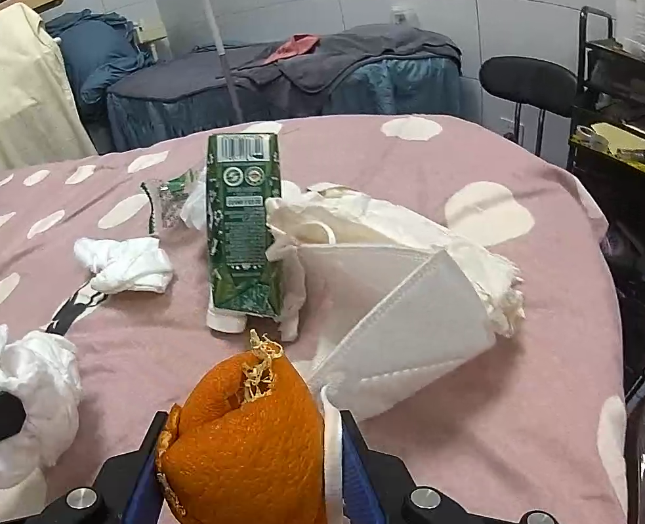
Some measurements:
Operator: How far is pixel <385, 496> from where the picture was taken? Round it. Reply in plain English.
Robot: From the lens, pixel <385, 496> is about 0.08 metres away.
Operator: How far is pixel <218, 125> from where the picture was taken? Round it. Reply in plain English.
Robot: From the lens, pixel <218, 125> is about 1.11 metres away.
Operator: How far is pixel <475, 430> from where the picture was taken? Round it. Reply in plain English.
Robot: From the lens, pixel <475, 430> is about 0.16 metres away.
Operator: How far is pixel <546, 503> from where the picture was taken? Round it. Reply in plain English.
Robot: From the lens, pixel <546, 503> is about 0.12 metres away.
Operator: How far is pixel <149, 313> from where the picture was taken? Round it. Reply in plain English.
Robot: From the lens, pixel <149, 313> is about 0.27 metres away.
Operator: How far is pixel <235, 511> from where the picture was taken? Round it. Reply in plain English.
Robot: From the lens, pixel <235, 511> is about 0.08 metres away.
